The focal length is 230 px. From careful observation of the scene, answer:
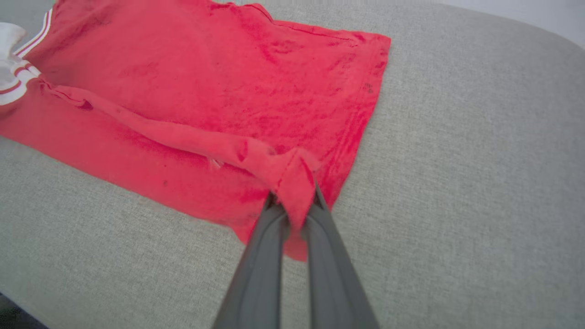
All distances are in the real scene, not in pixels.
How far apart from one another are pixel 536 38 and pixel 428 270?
1.105 ft

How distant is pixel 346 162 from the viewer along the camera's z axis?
0.606 feet

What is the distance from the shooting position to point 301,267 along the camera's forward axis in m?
0.16

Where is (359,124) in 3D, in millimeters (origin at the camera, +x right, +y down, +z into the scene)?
(60, -34, 198)

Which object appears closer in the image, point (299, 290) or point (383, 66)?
point (299, 290)

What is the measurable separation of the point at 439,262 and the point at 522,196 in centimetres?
9.5

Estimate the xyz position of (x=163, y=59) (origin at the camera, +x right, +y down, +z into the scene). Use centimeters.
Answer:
(-13.8, -11.1, 24.1)

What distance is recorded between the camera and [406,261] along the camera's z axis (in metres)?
0.16

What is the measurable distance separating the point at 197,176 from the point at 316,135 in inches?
4.11

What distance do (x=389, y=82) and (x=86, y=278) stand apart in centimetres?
31.6

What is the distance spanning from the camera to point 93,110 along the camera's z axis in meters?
0.21

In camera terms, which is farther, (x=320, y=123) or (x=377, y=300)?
(x=320, y=123)

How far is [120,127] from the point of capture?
204mm

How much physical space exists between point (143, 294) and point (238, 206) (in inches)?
3.79

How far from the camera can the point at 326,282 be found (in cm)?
6.0

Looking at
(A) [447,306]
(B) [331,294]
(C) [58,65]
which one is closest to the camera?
(B) [331,294]

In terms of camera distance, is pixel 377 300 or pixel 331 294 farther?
pixel 377 300

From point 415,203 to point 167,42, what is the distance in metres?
0.30

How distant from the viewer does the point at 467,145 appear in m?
0.19

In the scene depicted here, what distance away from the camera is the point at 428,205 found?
17.3 centimetres

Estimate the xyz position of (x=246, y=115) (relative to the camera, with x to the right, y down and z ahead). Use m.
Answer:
(-0.041, -0.042, 0.205)

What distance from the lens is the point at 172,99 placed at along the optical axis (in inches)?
8.57

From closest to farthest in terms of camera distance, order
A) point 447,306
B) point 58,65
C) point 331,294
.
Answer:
point 331,294 < point 447,306 < point 58,65
